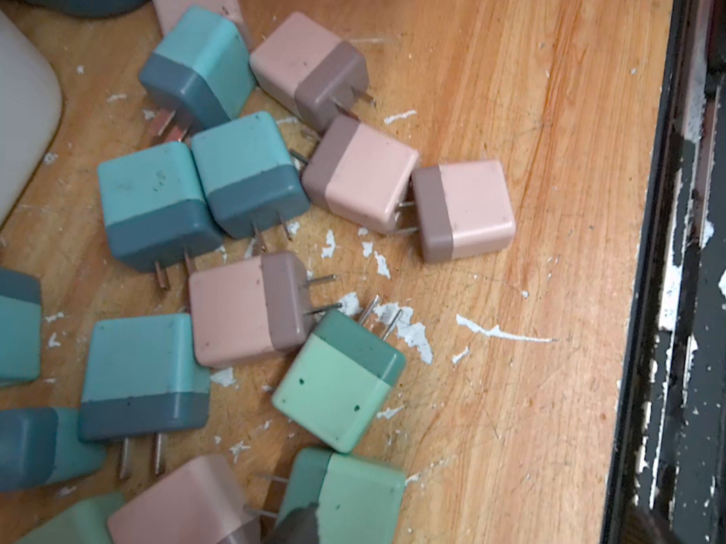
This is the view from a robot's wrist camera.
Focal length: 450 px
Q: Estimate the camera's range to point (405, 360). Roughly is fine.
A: 20 cm.
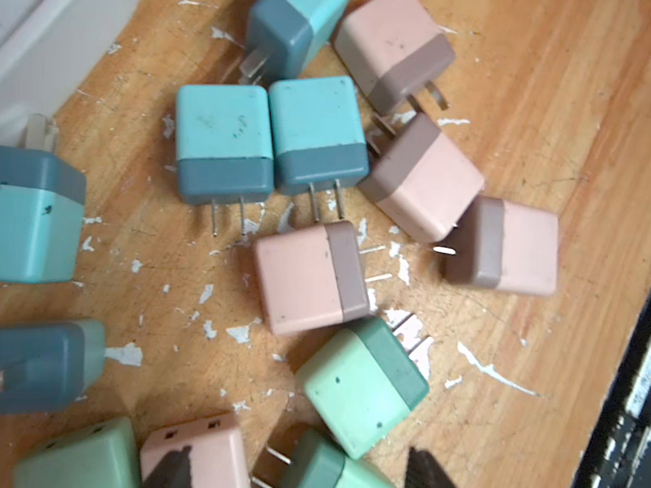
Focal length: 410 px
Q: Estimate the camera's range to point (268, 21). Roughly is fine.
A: 17 cm.
